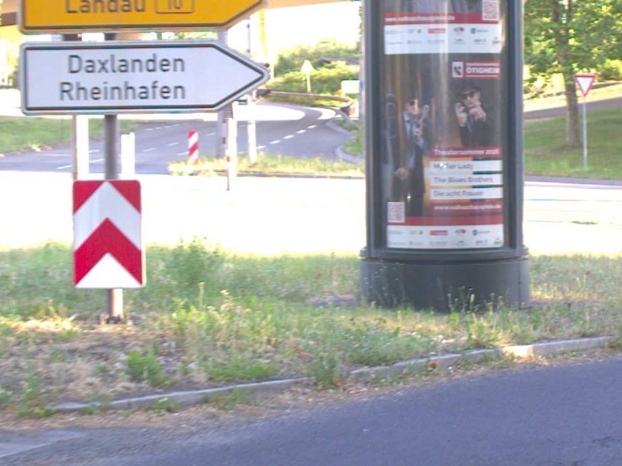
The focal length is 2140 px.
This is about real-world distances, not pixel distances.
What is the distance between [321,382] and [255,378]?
0.47 metres

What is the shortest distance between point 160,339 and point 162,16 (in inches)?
93.5

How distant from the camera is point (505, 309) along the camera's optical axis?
18.2 meters

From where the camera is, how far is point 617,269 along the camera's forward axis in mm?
23641

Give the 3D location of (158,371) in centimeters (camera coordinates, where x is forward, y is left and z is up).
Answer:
(1251, 89, -80)

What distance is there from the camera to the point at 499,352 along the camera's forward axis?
15.7m

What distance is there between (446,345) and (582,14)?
5284 centimetres

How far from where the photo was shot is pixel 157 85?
14.8m

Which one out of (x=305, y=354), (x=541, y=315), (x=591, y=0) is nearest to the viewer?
(x=305, y=354)

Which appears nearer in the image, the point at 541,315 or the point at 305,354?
the point at 305,354

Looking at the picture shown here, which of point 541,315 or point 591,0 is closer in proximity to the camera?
point 541,315

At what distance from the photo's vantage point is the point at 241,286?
20.4 metres

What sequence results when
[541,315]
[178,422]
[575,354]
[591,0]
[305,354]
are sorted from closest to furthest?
[178,422]
[305,354]
[575,354]
[541,315]
[591,0]

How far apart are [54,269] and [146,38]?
21.5 feet

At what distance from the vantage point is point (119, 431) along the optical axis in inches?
453

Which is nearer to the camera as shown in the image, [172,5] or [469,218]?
[172,5]

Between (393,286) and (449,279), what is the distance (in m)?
0.57

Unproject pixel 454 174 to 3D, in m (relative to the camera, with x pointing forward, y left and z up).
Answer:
(18.61, -1.25, 0.50)

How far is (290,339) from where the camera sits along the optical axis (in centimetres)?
1452

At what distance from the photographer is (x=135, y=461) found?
1066 cm

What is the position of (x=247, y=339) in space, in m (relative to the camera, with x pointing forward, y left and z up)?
(14.34, 0.42, -0.71)

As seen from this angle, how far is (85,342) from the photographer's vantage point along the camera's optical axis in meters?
14.5

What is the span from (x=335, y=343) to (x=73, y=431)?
398 centimetres
